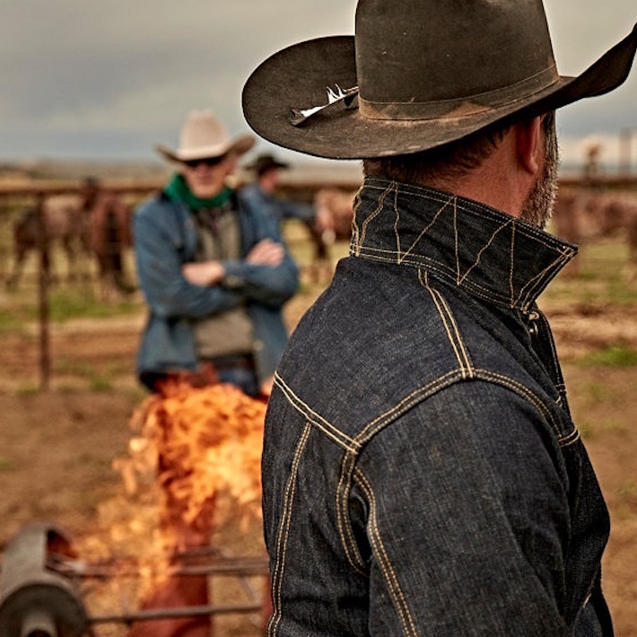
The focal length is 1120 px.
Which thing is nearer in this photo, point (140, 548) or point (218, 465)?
point (218, 465)

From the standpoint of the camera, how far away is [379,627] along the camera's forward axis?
1453mm

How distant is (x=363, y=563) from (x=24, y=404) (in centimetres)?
813

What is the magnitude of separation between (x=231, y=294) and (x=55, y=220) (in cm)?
1580

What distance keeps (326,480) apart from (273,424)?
26 cm

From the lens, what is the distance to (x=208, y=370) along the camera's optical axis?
4.68 metres

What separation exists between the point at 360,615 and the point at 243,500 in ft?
7.78

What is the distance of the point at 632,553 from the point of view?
5783 mm

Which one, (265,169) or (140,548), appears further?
(265,169)

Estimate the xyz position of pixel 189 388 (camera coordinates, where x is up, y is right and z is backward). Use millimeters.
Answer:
(-282, -522, -4546)

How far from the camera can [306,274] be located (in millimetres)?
20701

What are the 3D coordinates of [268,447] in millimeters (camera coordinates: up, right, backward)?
(-204, -79, -1775)

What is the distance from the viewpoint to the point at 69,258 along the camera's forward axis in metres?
19.8

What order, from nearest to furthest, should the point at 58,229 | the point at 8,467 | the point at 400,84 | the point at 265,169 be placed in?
the point at 400,84 < the point at 8,467 < the point at 265,169 < the point at 58,229

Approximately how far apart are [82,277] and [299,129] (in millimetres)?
17816

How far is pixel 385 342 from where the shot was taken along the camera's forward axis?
1.51 metres

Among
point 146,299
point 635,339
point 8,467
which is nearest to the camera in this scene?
point 146,299

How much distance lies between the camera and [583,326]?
1310cm

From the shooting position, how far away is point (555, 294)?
16434mm

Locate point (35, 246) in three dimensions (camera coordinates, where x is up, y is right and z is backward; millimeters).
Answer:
(1150, -4507, -17886)

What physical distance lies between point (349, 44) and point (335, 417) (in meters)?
0.78

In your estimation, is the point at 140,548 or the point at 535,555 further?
the point at 140,548

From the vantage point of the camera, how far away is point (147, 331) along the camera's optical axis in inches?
189
